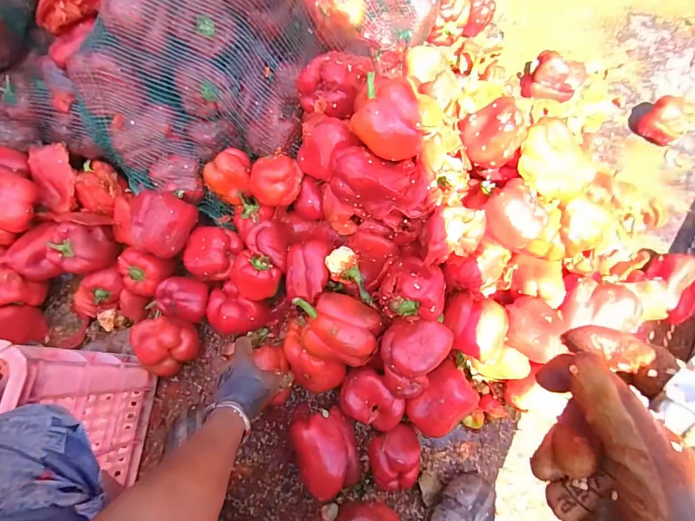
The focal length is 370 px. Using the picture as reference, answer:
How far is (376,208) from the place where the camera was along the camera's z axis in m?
0.509

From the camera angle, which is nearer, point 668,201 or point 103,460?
point 103,460

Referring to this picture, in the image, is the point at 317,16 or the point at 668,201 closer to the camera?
the point at 317,16

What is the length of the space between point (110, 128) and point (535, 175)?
2.089ft

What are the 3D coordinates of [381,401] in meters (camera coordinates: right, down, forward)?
(0.052, 0.212, 0.557)

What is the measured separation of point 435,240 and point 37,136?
2.387 feet

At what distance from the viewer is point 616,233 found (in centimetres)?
66.1

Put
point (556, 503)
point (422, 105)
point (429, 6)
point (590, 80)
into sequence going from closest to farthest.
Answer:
point (556, 503)
point (422, 105)
point (429, 6)
point (590, 80)

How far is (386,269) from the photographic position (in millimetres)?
539

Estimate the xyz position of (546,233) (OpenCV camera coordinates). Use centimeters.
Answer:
(27.5, -3.7, 51.6)

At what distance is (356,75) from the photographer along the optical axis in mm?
559

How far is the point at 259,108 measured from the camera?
59.7cm

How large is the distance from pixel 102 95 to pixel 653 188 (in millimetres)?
1031

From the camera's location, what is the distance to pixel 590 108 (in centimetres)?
82.8

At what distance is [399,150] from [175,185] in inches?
15.07

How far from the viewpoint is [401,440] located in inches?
22.55

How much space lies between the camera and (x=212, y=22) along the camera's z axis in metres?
0.567

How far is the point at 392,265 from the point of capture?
1.764 ft

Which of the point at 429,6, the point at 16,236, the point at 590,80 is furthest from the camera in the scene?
the point at 590,80

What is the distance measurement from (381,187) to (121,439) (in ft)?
1.816

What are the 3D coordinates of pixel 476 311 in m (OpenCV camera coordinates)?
(0.180, 0.071, 0.517)

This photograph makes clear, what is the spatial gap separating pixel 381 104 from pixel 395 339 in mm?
299
